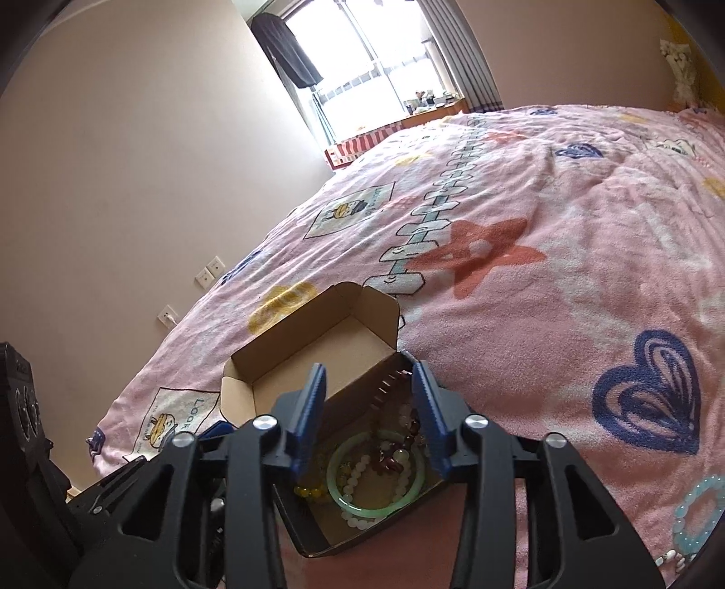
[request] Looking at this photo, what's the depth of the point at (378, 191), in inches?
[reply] 24.3in.
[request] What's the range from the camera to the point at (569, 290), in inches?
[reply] 8.5in.
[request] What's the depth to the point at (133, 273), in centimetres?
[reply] 101.0cm.
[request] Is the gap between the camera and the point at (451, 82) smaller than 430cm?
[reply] Yes.
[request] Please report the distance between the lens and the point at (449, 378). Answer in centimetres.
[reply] 22.0cm.
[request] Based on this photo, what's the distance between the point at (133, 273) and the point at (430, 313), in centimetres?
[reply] 141.4cm.
